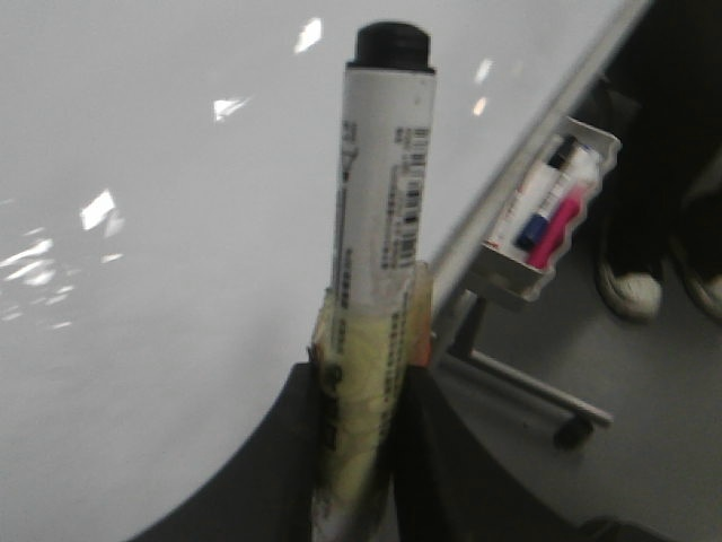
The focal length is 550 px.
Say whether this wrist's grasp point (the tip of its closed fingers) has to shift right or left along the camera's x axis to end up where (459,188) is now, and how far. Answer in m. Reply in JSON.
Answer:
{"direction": "right", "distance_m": 0.047}

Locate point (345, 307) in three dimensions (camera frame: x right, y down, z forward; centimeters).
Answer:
(-0.3, 1.0, 9.7)

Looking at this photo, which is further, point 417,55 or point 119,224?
point 119,224

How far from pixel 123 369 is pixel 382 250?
0.110 m

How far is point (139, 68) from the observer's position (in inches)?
6.93

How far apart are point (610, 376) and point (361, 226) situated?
4.093 feet

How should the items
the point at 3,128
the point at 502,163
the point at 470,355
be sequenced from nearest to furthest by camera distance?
the point at 3,128 < the point at 502,163 < the point at 470,355

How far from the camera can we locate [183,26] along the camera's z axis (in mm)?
186

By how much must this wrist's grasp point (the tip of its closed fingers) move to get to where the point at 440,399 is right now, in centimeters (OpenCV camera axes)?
(1.4, -0.7, -1.9)

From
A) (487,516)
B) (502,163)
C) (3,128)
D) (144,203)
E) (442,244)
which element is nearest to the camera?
(487,516)

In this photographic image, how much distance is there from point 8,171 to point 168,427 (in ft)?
0.286

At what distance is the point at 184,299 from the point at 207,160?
4.7 centimetres

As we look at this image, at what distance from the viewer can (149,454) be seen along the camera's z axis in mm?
171

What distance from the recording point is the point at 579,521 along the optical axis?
1.020 meters

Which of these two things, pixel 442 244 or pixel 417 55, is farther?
pixel 442 244

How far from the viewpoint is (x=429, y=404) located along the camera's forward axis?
0.312 feet

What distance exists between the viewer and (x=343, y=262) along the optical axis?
0.095 metres

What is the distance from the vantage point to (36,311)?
15.2cm

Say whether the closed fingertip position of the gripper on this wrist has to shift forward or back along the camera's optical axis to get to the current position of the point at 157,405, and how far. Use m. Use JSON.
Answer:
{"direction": "forward", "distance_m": 0.056}

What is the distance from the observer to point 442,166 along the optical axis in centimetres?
25.7

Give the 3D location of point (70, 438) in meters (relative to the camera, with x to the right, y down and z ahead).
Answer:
(-0.081, 0.053, 0.156)

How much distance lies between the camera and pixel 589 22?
34.1 centimetres

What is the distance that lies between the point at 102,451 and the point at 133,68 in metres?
0.115

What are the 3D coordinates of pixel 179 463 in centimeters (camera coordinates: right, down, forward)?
(-5.7, 6.8, 17.7)

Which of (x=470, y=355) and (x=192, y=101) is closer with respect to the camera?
(x=192, y=101)

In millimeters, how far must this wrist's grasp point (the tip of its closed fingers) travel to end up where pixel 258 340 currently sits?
86

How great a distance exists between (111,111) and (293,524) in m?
0.145
